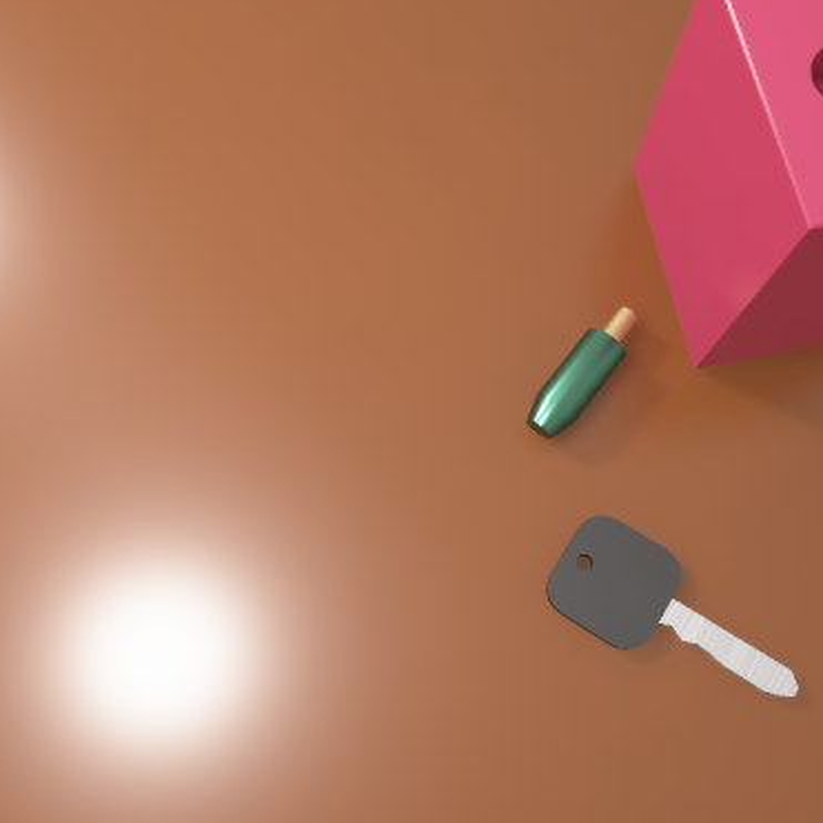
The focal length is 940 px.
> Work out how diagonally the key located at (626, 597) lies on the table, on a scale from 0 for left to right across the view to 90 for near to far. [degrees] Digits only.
32
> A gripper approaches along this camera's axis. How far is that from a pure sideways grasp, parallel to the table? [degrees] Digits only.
73
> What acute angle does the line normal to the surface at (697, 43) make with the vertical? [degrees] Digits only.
90
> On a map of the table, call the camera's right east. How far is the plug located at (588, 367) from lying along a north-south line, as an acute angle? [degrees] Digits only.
41
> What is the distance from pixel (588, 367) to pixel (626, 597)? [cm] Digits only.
5.8
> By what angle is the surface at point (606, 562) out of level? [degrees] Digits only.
0
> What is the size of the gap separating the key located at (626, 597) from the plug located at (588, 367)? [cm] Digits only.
2.2
